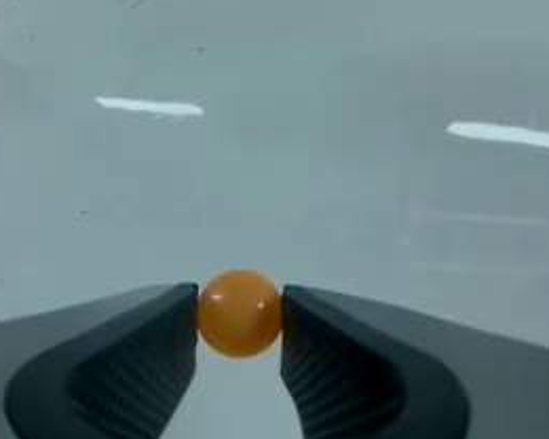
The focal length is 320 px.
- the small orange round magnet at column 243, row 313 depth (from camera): 0.11 meters
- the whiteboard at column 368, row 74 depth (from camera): 0.24 meters
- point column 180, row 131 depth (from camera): 0.24 meters
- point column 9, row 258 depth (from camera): 0.23 meters
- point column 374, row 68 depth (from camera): 0.24 meters
